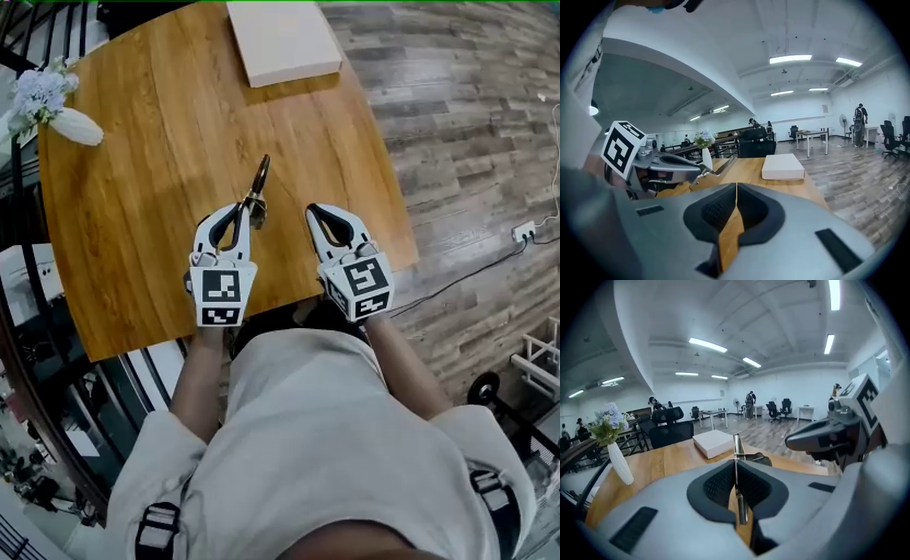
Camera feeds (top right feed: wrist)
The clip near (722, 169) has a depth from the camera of 0.18 m.
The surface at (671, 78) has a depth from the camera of 2.03 m.
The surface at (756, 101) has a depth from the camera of 5.26 m.
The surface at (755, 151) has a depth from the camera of 1.13 m.
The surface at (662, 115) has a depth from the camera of 4.33 m.
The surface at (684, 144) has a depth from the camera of 3.97 m.
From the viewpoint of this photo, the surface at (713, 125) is 6.12 m away.
